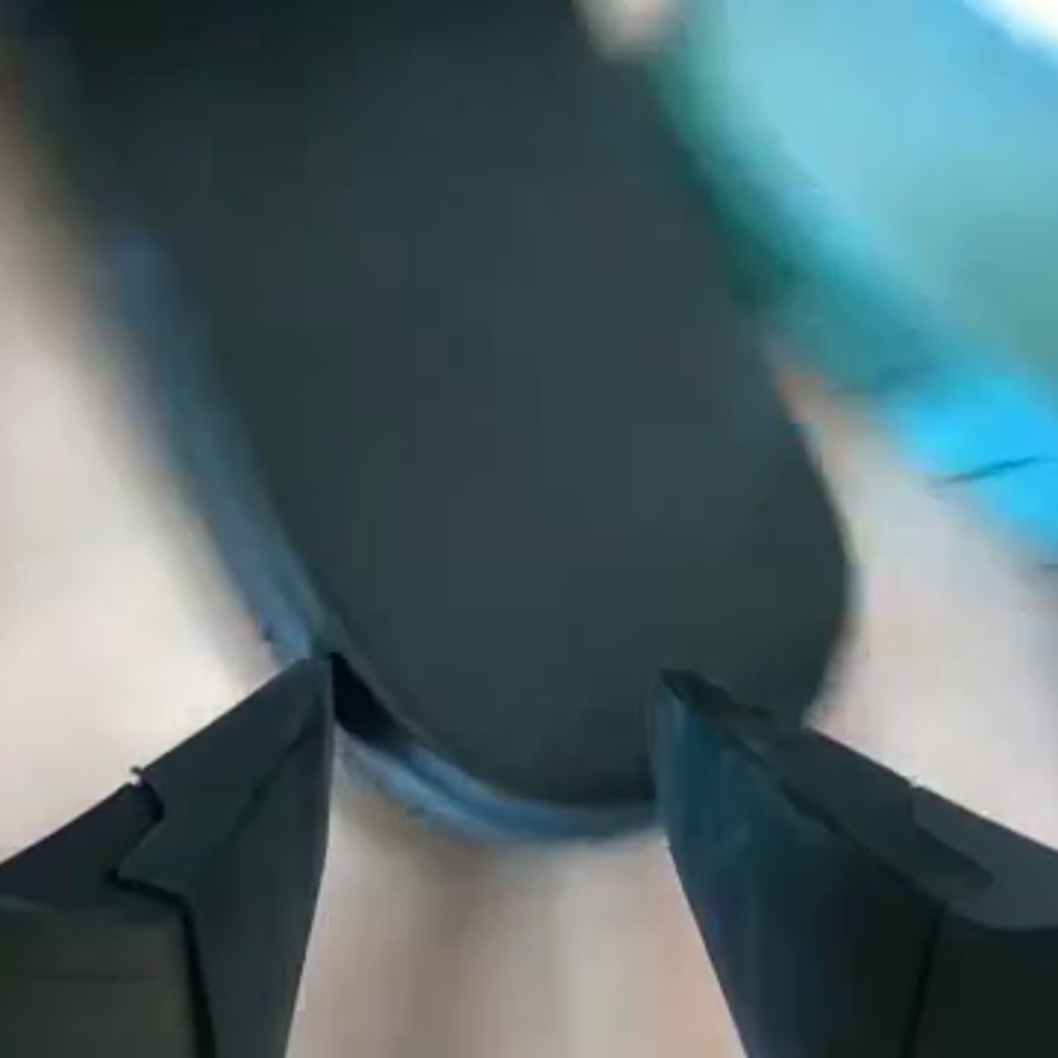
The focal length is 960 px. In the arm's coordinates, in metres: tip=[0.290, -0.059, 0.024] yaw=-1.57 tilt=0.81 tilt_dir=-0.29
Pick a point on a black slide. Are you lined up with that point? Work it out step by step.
Black slide: at (512, 498)
Spot straight below the gripper: (491, 708)
Gap right in the picture: about 0.004 m
Gap up in the picture: about 0.027 m
Picture right, in the arm's axes = (cos(yaw), sin(yaw)) = (cos(-1.57), sin(-1.57)) = (0.001, -1.000)
Picture up, in the arm's axes = (-sin(yaw), cos(yaw)) = (1.000, 0.001)
Move = gap right * picture right + gap up * picture up = 0.004 * (0.001, -1.000) + 0.027 * (1.000, 0.001) = (0.027, -0.004) m
Target = tip + move = (0.290, -0.059) + (0.027, -0.004) = (0.317, -0.063) m
Distance to move = sqrt(0.027^2 + (-0.004)^2) = 0.027 m
Lined up (within 0.02 m)? 0.027 >= 0.02, so no
